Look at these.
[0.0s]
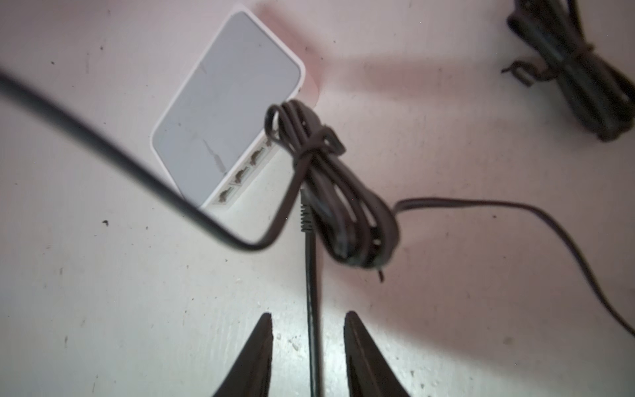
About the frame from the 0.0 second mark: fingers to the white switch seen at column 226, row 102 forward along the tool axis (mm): 77
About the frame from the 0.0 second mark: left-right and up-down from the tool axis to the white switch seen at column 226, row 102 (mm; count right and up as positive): [-43, +76]
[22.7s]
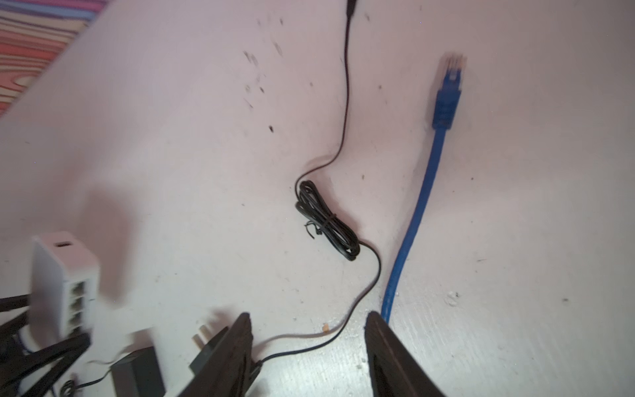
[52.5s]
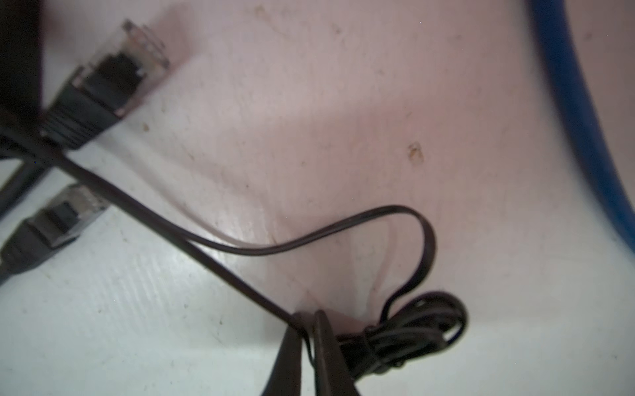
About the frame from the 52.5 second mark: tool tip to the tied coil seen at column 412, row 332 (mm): 47
